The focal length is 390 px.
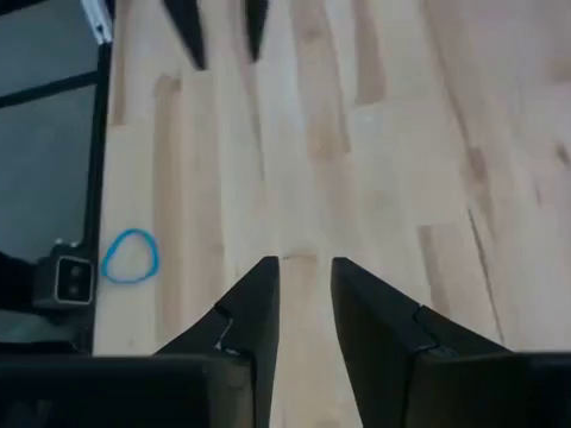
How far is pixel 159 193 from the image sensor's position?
405 millimetres

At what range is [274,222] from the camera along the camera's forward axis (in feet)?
1.204

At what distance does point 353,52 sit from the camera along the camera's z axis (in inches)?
15.82

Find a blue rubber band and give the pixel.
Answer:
(130,255)

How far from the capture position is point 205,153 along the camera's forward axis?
406mm

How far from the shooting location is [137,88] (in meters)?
0.454

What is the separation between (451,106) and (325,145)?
121mm

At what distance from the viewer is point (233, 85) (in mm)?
424

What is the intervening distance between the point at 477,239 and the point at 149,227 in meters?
0.308

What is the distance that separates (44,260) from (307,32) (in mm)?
353

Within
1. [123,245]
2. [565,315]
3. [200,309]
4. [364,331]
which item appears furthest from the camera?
[123,245]

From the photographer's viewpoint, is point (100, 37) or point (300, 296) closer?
point (300, 296)

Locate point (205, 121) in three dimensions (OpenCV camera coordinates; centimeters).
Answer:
(-8.8, -10.0, 41.9)

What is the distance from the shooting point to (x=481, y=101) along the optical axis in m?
0.356

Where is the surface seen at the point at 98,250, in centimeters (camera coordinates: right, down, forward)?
(-19.6, 3.8, 39.9)

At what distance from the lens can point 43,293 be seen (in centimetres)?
34.0

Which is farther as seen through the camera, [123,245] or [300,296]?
[123,245]

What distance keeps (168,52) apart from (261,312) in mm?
462
